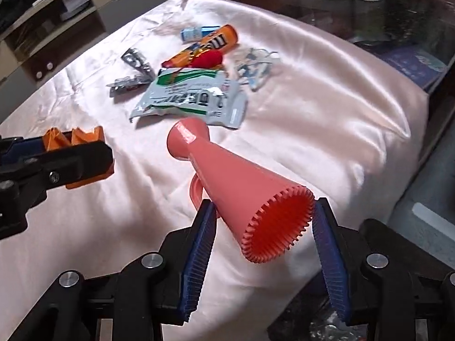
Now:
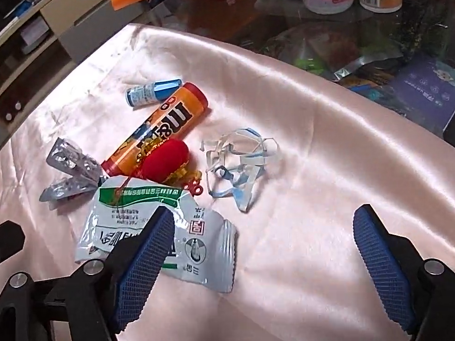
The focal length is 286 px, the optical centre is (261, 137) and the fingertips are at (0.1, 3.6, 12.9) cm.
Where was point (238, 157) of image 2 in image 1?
[255, 60]
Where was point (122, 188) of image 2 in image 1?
[177, 72]
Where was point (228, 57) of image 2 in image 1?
[256, 14]
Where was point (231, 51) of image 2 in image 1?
[257, 11]
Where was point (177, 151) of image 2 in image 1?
[217, 55]
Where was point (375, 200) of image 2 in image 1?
[339, 87]
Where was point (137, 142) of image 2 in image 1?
[190, 52]
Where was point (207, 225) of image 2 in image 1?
[231, 87]
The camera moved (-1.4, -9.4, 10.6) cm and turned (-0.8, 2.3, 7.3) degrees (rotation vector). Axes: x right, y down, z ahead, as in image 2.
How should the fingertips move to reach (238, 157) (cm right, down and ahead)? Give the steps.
Same point in image 1: (255, 60)
Lens distortion: small
Corrected for the turn = (255, 60) rotated by (0.8, -2.3, -7.3) degrees = (233, 58)
Shift in y = 58 − 157 = -99 px
Pixels from centre = 58 − 137 = -79 px
Depth = (focal length × move down − pixels from centre × move ahead) ÷ shift = (286 × (-9.4) − (-79) × 10.6) ÷ (-99) = (-2688.4 − (-837.4)) ÷ (-99) = -1851 ÷ (-99) = 18.7 cm
Right of the camera = (x − centre x) × depth ÷ focal length = (238 − 261) × 18.7 ÷ 286 = -1.5 cm
Down from the camera = (y − centre y) × depth ÷ focal length = (157 − 137) × 18.7 ÷ 286 = 1.3 cm
From the fingertips = (right, down, depth) − fingertips = (-1.5, 1.3, 18.7) − (0.1, 3.6, 12.9) = (-1.6, -2.3, 5.8) cm
Would closing now pinch that exact spot? no
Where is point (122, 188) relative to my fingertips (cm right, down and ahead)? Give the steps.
Same point in image 1: (177, 72)
Lens distortion: too large to triangulate
Depth by eye ≈ 17.5 cm
Right of the camera ≈ -9.3 cm
Down from the camera ≈ 3.4 cm
From the fingertips = (right, down, depth) − fingertips = (-9.3, 3.4, 17.5) − (0.1, 3.6, 12.9) = (-9.4, -0.2, 4.6) cm
Would closing now pinch that exact spot? no
